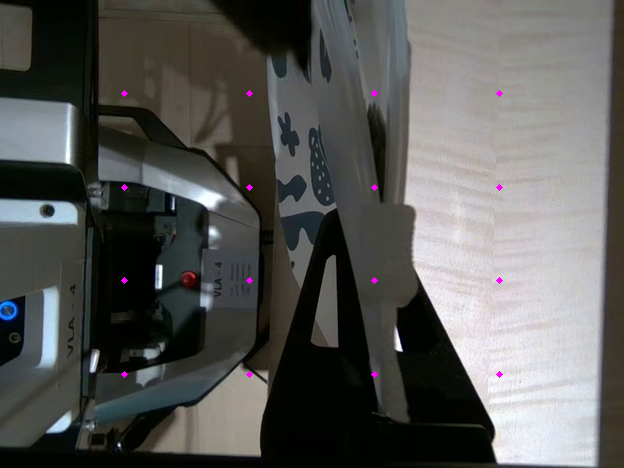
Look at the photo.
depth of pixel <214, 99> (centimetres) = 101.9
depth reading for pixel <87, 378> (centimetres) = 38.6
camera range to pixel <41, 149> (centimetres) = 35.4
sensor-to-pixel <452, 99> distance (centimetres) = 25.7
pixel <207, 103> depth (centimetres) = 101.7
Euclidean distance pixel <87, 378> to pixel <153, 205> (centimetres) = 44.6
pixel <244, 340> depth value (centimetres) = 75.3
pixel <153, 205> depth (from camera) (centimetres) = 78.1
